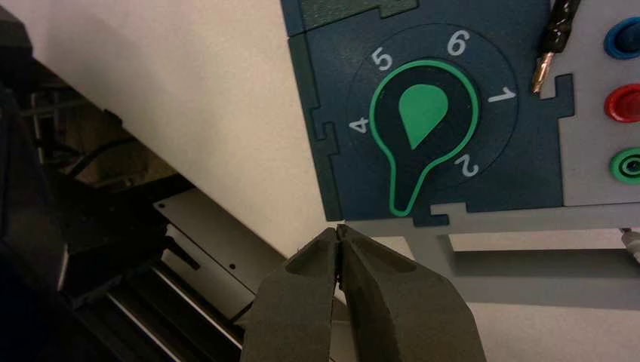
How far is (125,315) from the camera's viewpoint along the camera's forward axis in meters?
0.308

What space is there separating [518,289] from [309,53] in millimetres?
151

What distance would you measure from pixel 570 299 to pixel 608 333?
4.95 inches

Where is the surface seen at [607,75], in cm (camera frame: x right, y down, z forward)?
(10.7, -3.9, 11.8)

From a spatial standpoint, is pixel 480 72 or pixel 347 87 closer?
pixel 480 72

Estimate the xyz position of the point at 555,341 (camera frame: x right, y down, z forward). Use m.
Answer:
(0.172, 0.118, 0.230)

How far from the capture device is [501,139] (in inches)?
5.36

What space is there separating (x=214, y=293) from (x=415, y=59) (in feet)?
1.216

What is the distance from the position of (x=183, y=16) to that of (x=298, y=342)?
30.7cm

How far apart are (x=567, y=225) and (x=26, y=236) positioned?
0.387 metres

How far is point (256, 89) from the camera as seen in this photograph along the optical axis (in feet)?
0.905

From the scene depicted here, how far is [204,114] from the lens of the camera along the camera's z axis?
11.95 inches

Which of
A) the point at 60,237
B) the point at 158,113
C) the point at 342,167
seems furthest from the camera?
the point at 158,113

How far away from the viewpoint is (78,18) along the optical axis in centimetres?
33.9

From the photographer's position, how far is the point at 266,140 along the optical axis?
11.18 inches

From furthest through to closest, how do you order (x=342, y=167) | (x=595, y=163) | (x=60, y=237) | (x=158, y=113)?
(x=158, y=113) > (x=60, y=237) > (x=342, y=167) > (x=595, y=163)

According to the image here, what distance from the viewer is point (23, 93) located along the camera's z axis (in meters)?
0.234

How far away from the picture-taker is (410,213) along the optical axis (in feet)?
0.522

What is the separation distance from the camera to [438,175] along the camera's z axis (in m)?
0.150

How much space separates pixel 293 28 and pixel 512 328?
25.9cm

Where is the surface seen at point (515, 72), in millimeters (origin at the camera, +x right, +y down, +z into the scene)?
(80, -43, 129)

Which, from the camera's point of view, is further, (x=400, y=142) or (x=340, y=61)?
(x=340, y=61)

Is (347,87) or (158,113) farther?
(158,113)
